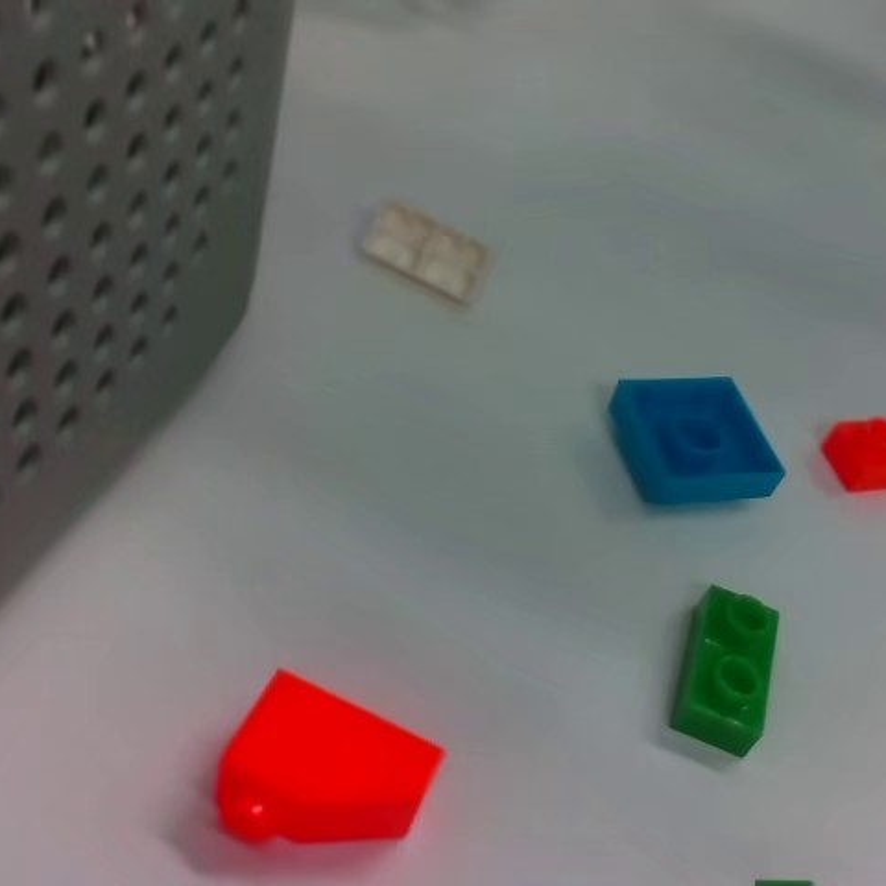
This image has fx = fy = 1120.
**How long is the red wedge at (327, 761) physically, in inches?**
1.3 in

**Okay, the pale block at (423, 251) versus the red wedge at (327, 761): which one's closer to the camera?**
the red wedge

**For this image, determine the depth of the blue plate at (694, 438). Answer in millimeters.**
265 mm

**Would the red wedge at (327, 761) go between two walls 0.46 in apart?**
no

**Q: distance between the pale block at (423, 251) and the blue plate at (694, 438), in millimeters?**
86 mm

